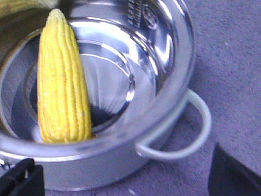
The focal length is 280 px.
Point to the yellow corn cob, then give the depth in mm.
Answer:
(61,83), 283 mm

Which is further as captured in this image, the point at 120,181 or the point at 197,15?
the point at 197,15

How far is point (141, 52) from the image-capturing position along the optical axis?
33.9 cm

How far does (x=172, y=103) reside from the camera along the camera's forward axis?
0.756 ft

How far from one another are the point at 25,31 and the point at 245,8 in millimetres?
344

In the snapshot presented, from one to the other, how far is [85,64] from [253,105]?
0.23 m

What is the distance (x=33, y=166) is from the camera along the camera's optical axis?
0.340 ft

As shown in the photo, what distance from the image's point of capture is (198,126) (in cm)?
37.1

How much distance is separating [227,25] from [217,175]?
0.39 m

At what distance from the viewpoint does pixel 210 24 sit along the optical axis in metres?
0.45

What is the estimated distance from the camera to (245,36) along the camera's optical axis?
44.2cm

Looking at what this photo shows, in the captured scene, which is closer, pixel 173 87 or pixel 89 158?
pixel 89 158

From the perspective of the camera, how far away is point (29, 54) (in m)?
0.35

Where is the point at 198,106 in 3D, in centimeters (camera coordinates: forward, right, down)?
(24.8, 5.9, 0.7)

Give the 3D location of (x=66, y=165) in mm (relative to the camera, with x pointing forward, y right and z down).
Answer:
(218, -50, 52)

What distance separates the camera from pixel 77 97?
281 mm

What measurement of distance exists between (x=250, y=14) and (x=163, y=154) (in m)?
0.34

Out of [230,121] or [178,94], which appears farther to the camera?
[230,121]
